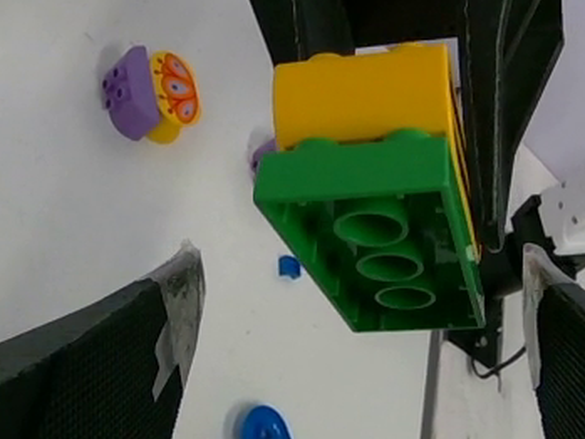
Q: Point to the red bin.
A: red bin not found
